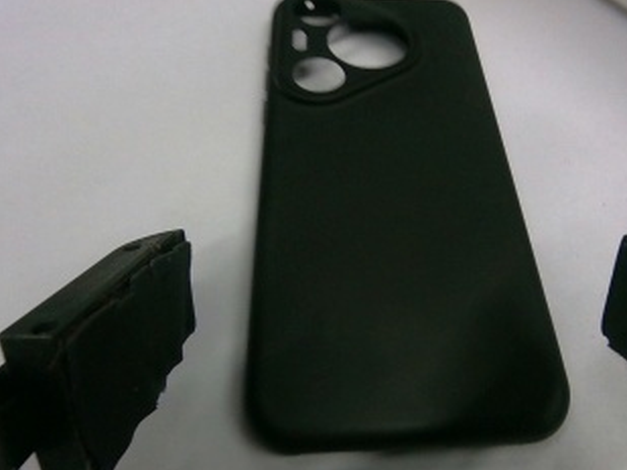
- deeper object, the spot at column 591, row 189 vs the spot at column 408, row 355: spot at column 591, row 189
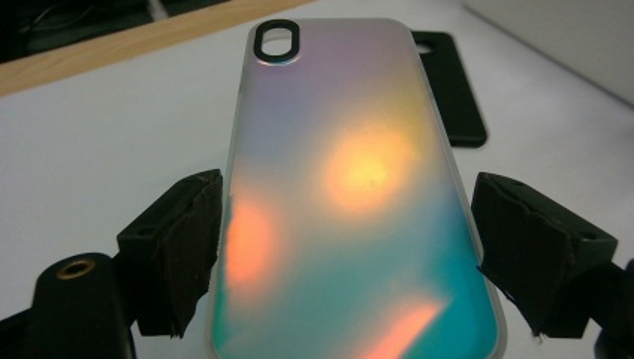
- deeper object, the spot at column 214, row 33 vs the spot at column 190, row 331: spot at column 214, row 33
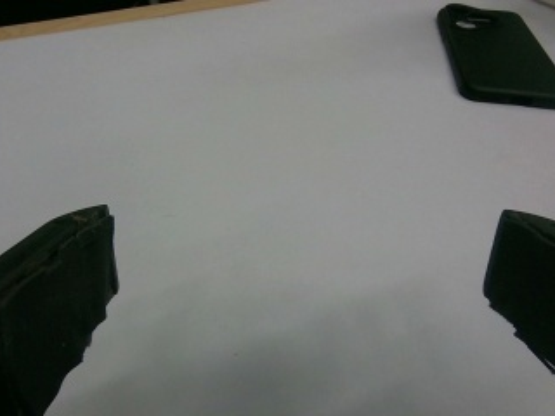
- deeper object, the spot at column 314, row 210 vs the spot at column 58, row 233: spot at column 314, row 210
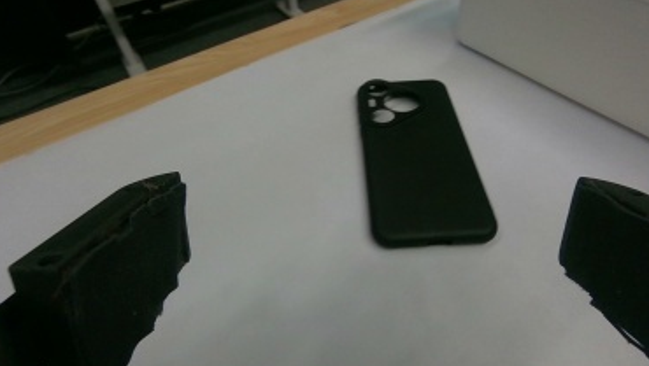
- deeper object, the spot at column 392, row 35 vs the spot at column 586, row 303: spot at column 392, row 35
